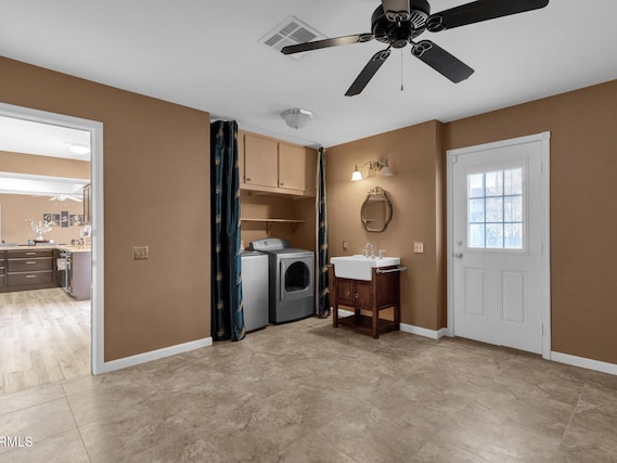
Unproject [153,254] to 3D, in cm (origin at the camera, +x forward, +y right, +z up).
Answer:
(322, -148, -22)

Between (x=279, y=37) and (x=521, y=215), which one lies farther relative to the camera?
(x=521, y=215)

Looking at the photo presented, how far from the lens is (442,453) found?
1.88 metres

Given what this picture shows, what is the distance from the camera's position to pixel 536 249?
11.2 feet

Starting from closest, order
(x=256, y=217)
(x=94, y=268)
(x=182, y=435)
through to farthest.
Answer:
(x=182, y=435) < (x=94, y=268) < (x=256, y=217)

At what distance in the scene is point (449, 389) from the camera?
265cm

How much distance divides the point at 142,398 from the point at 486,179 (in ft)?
12.6

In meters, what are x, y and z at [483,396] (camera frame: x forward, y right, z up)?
(2.55, 1.29, -1.22)

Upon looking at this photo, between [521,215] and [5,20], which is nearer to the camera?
[5,20]

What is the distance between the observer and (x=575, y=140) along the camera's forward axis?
10.4 feet

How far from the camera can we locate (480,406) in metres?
2.41

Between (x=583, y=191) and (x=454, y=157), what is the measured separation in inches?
49.9

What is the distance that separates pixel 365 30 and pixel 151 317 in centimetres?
298

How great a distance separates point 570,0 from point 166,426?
11.4 ft

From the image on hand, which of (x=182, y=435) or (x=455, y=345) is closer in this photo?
(x=182, y=435)

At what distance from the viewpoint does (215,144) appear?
150 inches

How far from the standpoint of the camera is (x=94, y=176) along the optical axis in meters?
2.87

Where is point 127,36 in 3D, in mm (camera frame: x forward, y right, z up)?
(2232, -1201, 1293)

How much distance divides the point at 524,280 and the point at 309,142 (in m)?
3.12

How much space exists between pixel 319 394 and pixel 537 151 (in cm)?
306

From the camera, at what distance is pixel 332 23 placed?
2.12 m

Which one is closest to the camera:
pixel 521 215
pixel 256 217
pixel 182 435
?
pixel 182 435

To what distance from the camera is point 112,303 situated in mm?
2963
